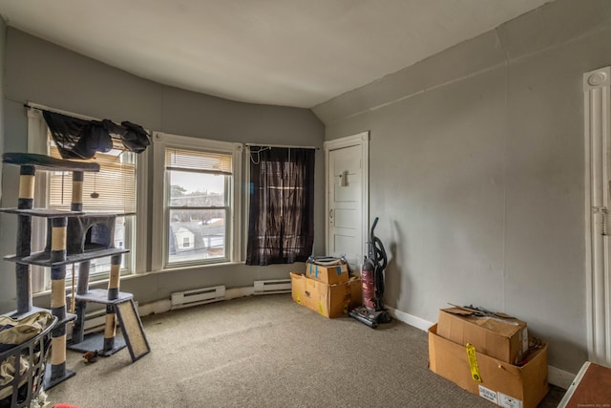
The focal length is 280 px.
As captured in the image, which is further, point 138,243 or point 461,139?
point 138,243

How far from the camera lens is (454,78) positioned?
258cm

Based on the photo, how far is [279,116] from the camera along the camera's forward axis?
3.94 metres

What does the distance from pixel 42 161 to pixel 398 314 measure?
11.1ft

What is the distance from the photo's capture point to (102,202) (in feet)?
9.09

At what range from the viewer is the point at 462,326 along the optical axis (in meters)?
2.02

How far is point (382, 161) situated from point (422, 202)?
2.29 ft

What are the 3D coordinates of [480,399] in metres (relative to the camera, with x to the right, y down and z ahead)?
(1.16, 1.29, 1.85)

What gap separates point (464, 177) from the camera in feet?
8.32

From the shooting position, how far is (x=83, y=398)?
5.94 ft

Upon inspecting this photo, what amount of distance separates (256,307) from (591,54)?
3.73m

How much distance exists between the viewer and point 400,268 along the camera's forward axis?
121 inches

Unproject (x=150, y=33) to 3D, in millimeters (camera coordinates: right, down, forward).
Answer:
(-1258, -1377, 2264)

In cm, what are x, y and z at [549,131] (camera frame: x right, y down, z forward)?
(179, -53, 205)

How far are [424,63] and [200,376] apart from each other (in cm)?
327

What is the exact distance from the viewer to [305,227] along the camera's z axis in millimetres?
3992

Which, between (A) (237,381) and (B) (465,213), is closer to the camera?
(A) (237,381)

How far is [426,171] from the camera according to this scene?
2.84 meters

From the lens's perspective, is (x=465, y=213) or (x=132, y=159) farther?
(x=132, y=159)

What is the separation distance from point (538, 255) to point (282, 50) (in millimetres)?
2667

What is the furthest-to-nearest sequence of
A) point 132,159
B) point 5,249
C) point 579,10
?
point 132,159, point 5,249, point 579,10

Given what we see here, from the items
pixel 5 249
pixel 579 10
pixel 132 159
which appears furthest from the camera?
pixel 132 159

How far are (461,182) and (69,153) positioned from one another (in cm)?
353
